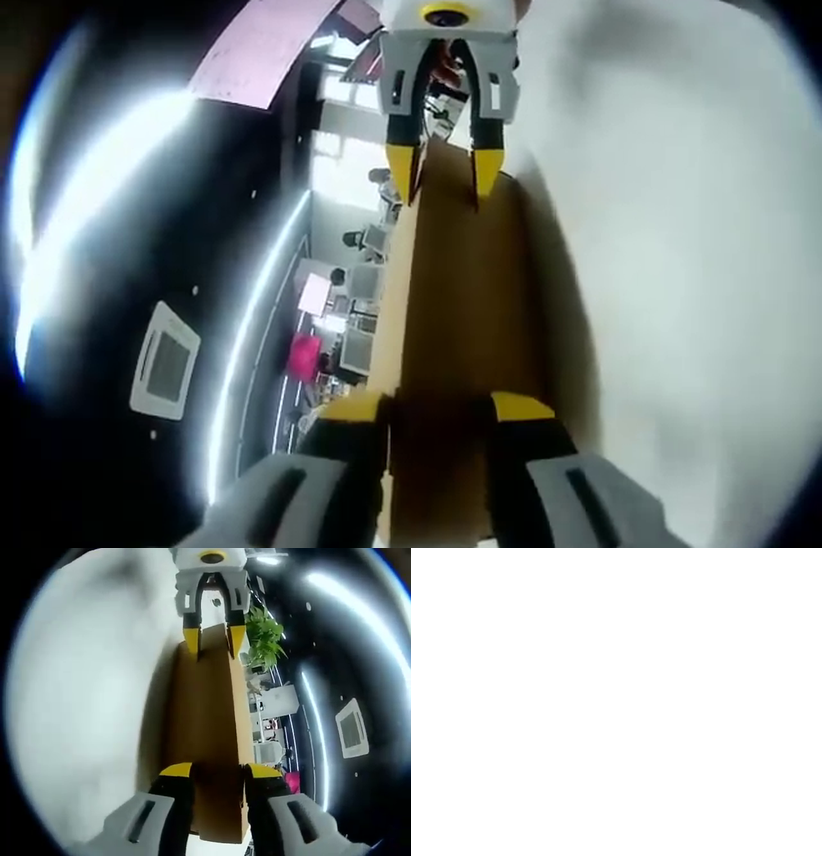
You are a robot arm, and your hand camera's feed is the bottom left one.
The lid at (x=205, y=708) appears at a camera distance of 0.13 meters.
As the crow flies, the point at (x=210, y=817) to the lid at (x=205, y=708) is 0.10 meters.
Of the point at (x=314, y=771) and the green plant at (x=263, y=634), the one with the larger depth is the point at (x=314, y=771).
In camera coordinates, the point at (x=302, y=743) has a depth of 4.18 meters.
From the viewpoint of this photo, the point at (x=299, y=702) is 4.32 meters away.
